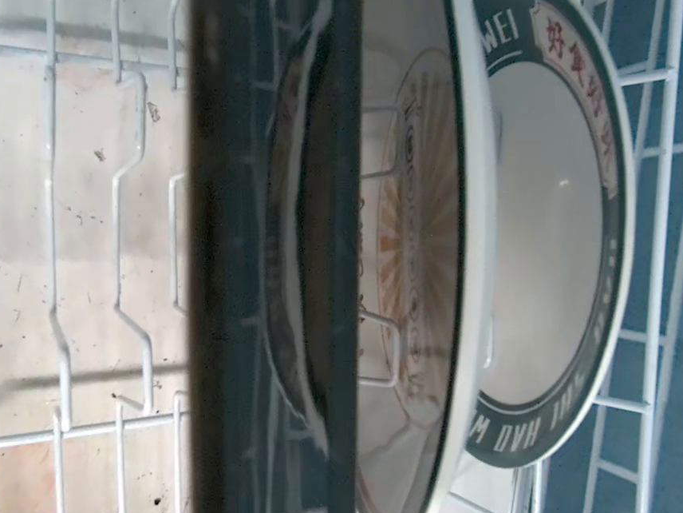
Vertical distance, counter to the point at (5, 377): 0.0 cm
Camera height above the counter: 26.4 cm
